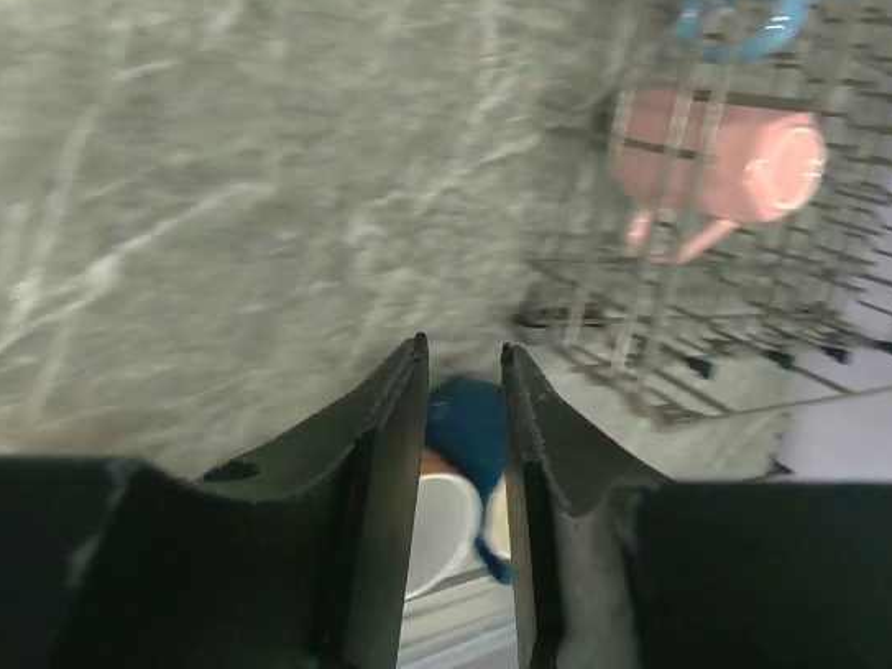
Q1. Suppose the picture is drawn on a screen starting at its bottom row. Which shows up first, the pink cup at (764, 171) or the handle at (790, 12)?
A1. the pink cup

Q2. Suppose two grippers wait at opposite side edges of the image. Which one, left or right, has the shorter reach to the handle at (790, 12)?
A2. right

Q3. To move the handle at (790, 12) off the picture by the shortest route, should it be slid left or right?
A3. right

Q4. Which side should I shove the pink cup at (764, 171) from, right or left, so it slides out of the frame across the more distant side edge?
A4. right

